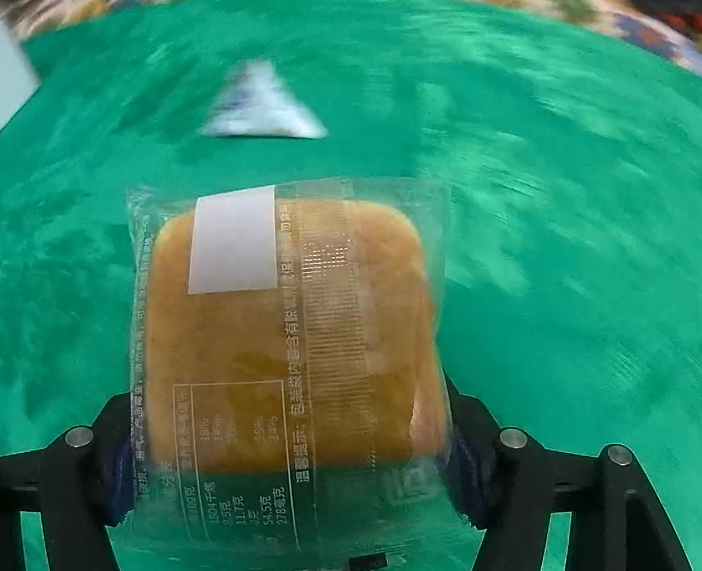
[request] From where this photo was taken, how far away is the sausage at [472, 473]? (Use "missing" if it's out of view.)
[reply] missing
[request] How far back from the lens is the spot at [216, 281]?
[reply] 3.7 inches
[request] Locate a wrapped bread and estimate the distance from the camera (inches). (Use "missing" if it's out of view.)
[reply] [291, 342], 3.5 inches
